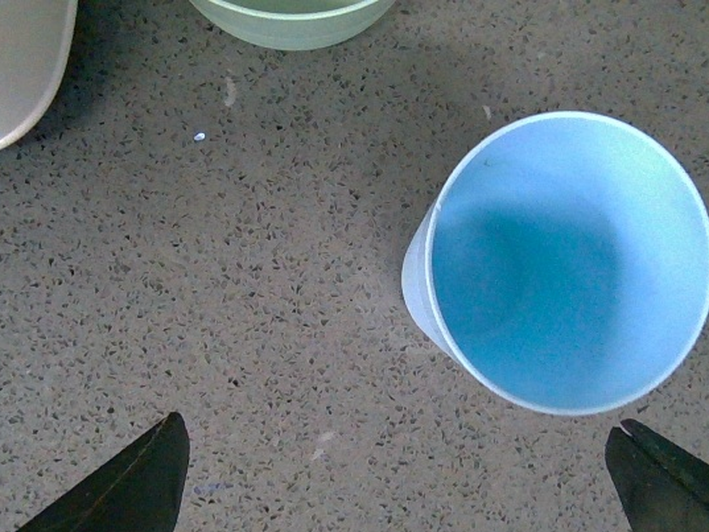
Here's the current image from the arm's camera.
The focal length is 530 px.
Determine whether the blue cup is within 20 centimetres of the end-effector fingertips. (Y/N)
Y

